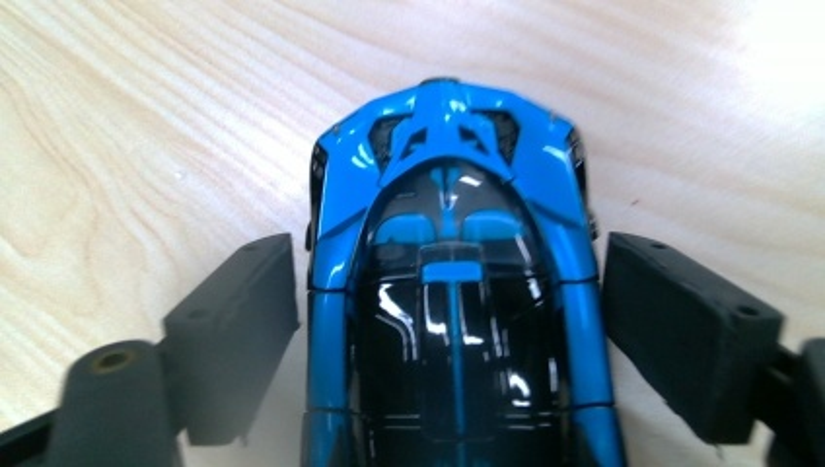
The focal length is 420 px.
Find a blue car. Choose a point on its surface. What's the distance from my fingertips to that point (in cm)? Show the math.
Where the fingertips would meet: pixel (445, 257), depth: about 11.2 cm
Blue car: pixel (460, 368), depth: about 7.1 cm
Ahead = object depth - fingertip depth = 7.1 - 11.2 = -4.1 cm
Right of the fingertips: about -0.1 cm
Down from the fingertips: about 1.6 cm
Straight-line distance = sqrt(ahead^2 + right^2 + down^2) = sqrt((-4.1)^2 + (-0.1)^2 + 1.6^2) = 4.4 cm
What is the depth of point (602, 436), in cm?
7.1
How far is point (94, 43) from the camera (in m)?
0.16
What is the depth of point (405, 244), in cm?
8.1
